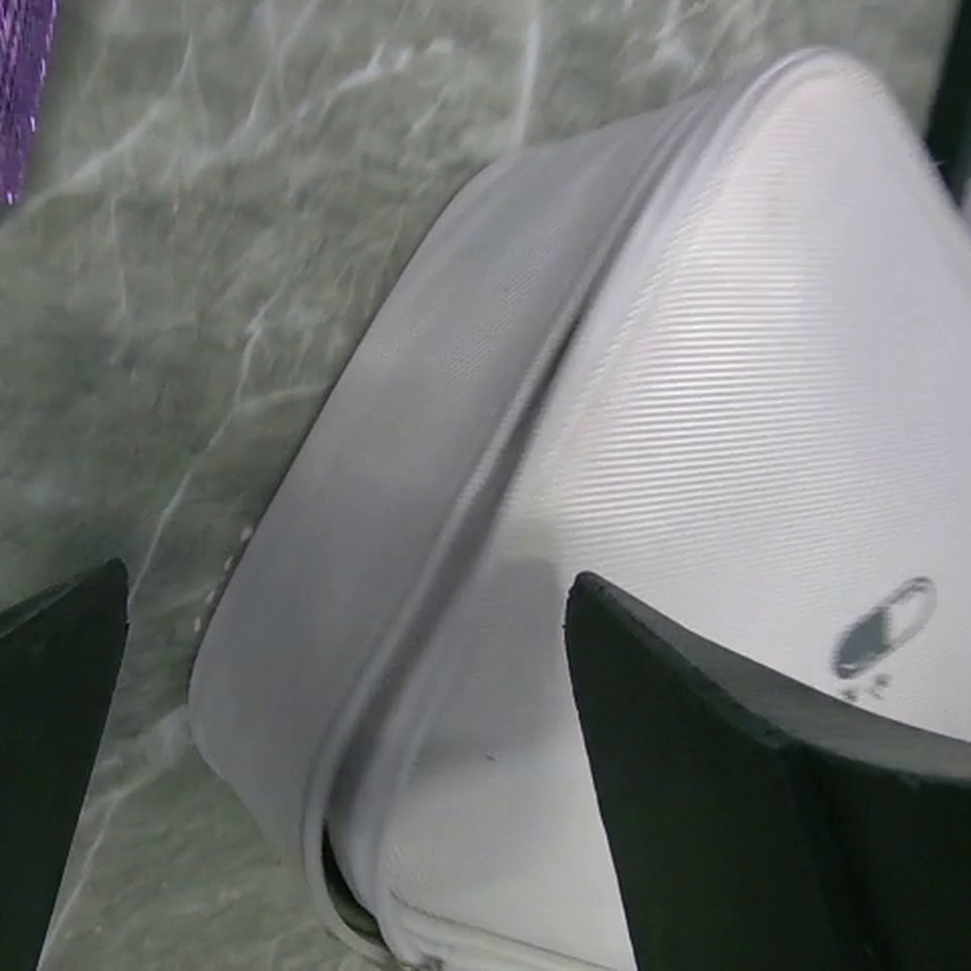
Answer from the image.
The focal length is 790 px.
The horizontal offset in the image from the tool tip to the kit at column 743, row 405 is 8.6 centimetres to the right.
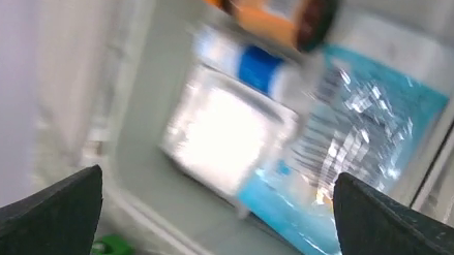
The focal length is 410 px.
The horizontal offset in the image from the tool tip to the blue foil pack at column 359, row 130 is 9.1 centimetres to the right.
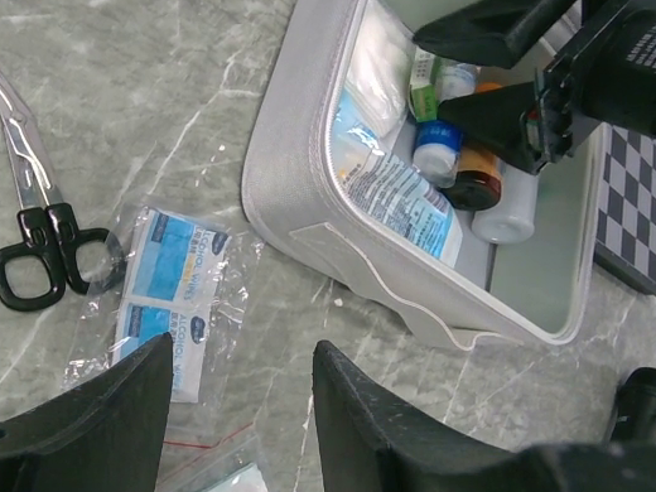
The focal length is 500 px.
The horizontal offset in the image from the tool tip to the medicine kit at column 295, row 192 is 2.2 centimetres to the right.
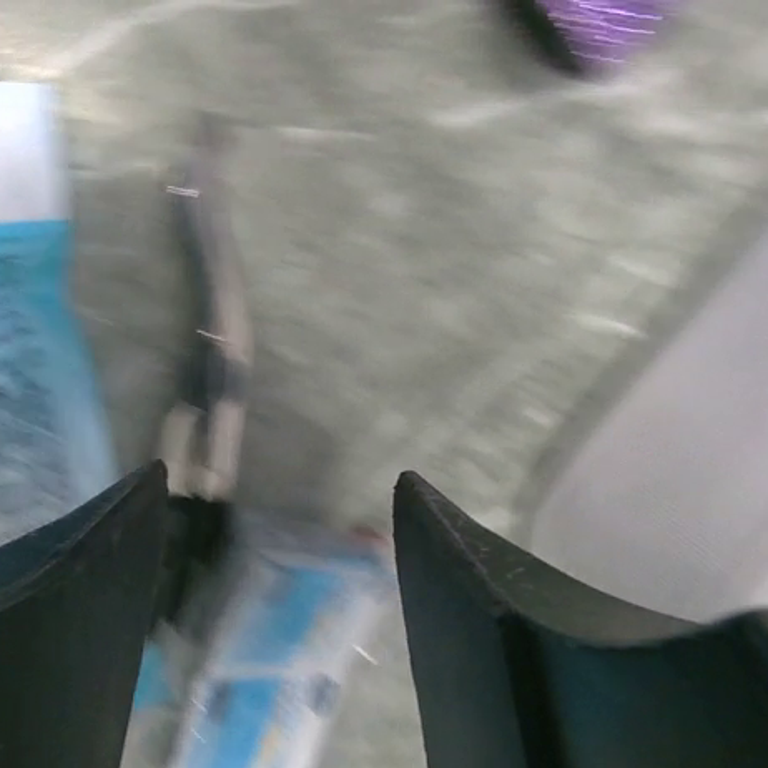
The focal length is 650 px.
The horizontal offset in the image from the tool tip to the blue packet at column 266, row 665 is 0.6 centimetres to the left.
